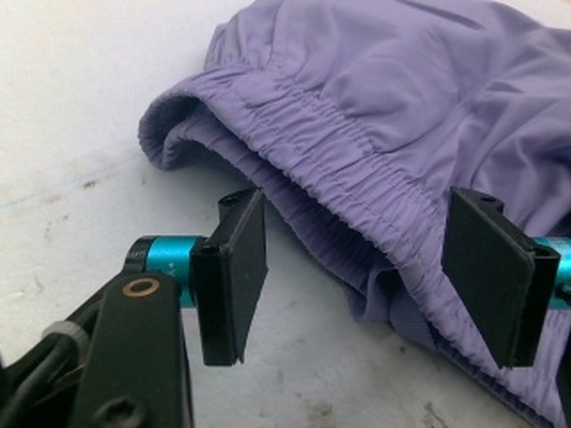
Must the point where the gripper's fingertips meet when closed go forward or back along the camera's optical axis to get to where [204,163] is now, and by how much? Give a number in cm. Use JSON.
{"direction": "forward", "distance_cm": 4.7}

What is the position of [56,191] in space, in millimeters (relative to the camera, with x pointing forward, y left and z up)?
(144, 80, 8)

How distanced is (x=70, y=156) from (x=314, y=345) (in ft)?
0.380

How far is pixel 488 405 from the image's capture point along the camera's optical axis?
108mm

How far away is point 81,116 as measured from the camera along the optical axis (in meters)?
0.170

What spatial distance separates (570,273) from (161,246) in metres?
0.082

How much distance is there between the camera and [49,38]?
203 millimetres

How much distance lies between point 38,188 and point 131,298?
101mm

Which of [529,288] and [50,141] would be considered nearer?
[529,288]

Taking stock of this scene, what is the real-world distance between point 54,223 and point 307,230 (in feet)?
0.279

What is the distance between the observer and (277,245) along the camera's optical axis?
5.14 inches

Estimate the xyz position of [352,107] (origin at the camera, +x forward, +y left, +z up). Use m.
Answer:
(0.148, -0.026, 0.041)

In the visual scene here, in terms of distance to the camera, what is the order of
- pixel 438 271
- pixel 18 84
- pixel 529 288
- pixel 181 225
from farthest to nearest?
pixel 18 84 > pixel 181 225 > pixel 438 271 > pixel 529 288

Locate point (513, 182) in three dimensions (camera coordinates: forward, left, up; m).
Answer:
(0.148, -0.092, 0.013)

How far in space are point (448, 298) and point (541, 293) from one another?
0.034 m

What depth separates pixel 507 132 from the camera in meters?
0.159

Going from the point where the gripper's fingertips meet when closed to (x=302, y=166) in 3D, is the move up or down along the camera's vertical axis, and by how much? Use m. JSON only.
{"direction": "up", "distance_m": 0.021}

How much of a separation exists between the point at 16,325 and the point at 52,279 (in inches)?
0.60

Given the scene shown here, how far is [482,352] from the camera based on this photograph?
0.110 m

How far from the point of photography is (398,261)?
9.7 centimetres

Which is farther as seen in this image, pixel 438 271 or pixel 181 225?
pixel 181 225

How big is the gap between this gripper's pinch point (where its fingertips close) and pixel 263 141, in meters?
0.039

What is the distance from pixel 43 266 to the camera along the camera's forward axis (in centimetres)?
12.5

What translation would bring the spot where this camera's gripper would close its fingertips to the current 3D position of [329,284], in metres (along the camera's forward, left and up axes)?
(0.013, 0.006, -0.015)

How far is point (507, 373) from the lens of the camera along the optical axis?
0.100 metres

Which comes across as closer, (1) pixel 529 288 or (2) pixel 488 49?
(1) pixel 529 288

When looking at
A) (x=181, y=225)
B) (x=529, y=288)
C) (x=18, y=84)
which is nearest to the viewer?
(x=529, y=288)
